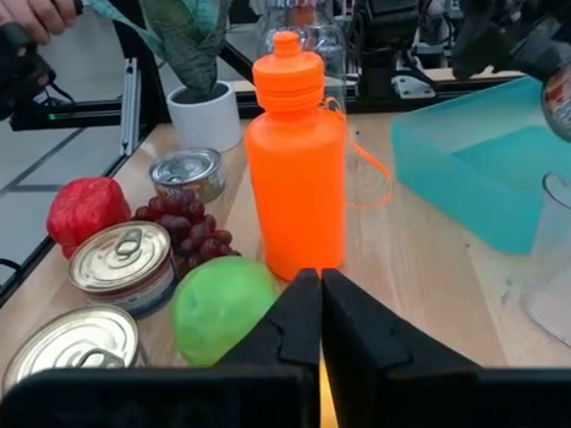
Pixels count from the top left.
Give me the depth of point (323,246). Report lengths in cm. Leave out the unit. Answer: 32.2
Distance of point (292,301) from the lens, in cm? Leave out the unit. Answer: 8.2
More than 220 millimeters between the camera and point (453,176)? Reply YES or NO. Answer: YES
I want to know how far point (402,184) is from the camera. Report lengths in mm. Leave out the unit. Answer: 447
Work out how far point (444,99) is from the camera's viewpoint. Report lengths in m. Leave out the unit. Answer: 0.586
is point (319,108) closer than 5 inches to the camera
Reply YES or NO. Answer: NO
